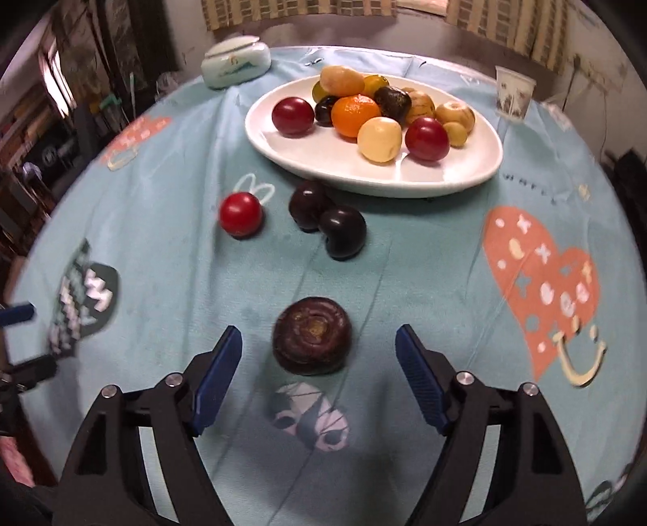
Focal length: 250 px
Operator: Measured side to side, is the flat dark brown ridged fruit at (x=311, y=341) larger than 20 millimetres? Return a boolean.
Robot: true
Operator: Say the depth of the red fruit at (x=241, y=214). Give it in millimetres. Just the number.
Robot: 159
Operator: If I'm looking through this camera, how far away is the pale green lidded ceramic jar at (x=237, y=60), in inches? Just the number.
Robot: 11.8
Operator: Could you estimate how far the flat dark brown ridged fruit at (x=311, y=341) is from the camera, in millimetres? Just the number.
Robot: 116
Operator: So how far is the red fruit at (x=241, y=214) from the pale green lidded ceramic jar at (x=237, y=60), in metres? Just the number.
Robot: 0.354
